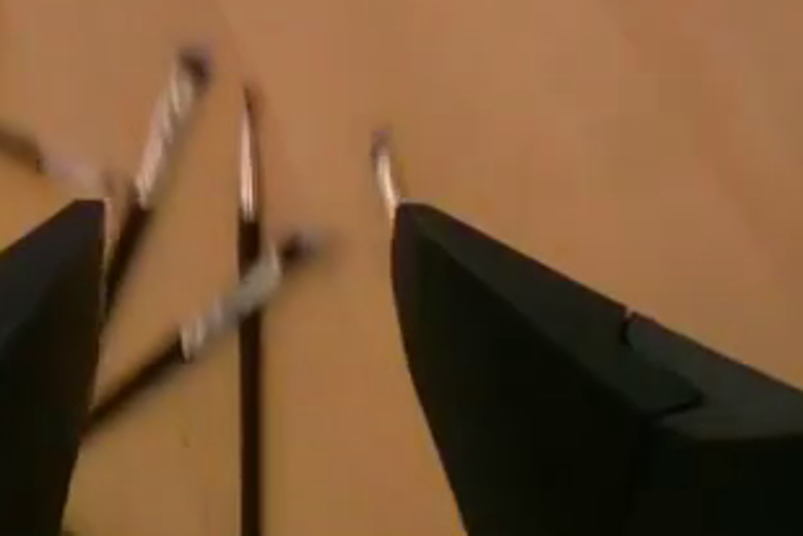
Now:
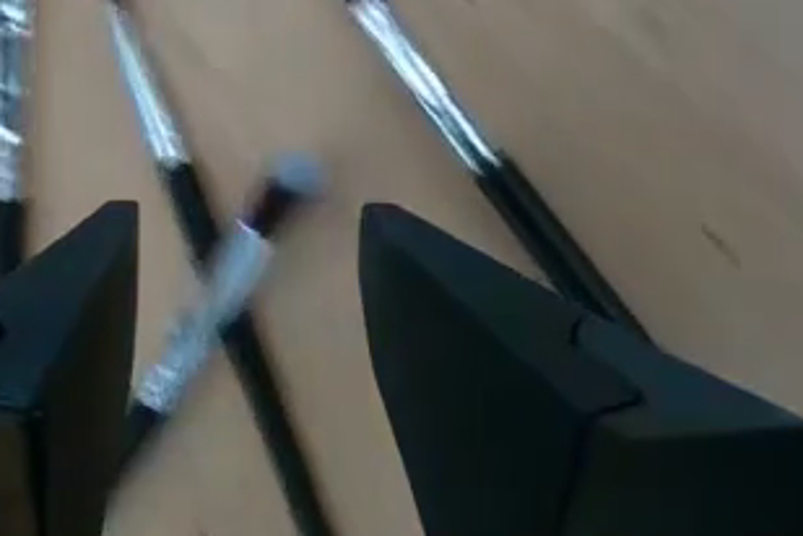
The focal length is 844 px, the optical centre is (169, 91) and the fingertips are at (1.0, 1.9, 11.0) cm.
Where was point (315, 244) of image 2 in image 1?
[308, 282]
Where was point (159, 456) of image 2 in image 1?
[168, 387]
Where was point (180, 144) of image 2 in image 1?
[255, 204]
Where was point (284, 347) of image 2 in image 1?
[272, 349]
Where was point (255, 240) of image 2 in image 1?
[275, 266]
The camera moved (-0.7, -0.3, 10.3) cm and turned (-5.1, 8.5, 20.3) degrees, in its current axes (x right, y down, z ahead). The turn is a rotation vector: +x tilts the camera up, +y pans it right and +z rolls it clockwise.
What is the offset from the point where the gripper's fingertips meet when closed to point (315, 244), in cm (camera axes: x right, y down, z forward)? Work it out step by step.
Same point in image 1: (308, 282)
Lens distortion: small
Without the rotation = (308, 282) rotated by (5.1, -8.5, -20.3) degrees = (226, 167)
Disparity in x = 226 − 315 = -89 px
Pixels from centre = 226 − 169 = 57 px
Depth = (focal length × move right − pixels from centre × move ahead) / disparity = (844 × (-0.7) − 57 × 10.3) / (-89) = (-590.8 − 587.1) / (-89) = -1177.9 / (-89) = 13.2 cm
Right of the camera = (x − centre x) × depth / focal length = (315 − 169) × 13.2 / 844 = 2.3 cm
Down from the camera = (y − centre y) × depth / focal length = (244 − 91) × 13.2 / 844 = 2.4 cm
From the fingertips = (right, down, depth) − fingertips = (2.3, 2.4, 13.2) − (1.0, 1.9, 11.0) = (1.3, 0.5, 2.2) cm
Between the fingers? no
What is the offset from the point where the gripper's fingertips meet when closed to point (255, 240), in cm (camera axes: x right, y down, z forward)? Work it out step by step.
Same point in image 1: (275, 266)
Lens distortion: small
Without the rotation = (275, 266) rotated by (5.1, -8.5, -20.3) degrees = (191, 164)
Disparity in y = 164 − 240 = -76 px
Pixels from centre = 164 − 91 = 73 px
Depth = (focal length × move down − pixels from centre × move ahead) / disparity = (844 × (-0.3) − 73 × 10.3) / (-76) = (-253.2 − 751.9) / (-76) = -1005.1 / (-76) = 13.2 cm
Right of the camera = (x − centre x) × depth / focal length = (255 − 169) × 13.2 / 844 = 1.3 cm
Down from the camera = (y − centre y) × depth / focal length = (240 − 91) × 13.2 / 844 = 2.3 cm
From the fingertips = (right, down, depth) − fingertips = (1.3, 2.3, 13.2) − (1.0, 1.9, 11.0) = (0.3, 0.4, 2.2) cm
Between the fingers? no
